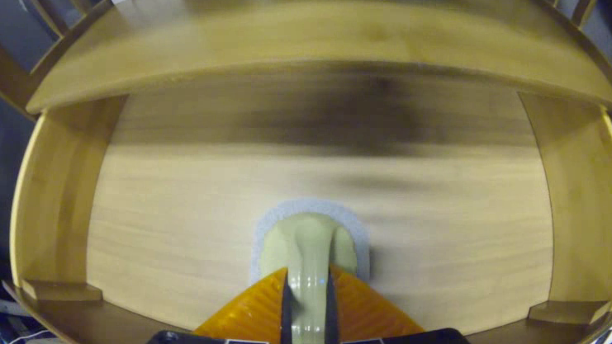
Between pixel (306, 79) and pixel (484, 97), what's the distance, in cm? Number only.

19.3

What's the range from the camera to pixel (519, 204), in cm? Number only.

18.2

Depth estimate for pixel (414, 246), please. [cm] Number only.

18.4

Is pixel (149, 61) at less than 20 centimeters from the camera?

Yes

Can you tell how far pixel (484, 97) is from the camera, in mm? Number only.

227

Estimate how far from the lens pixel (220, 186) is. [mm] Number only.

219

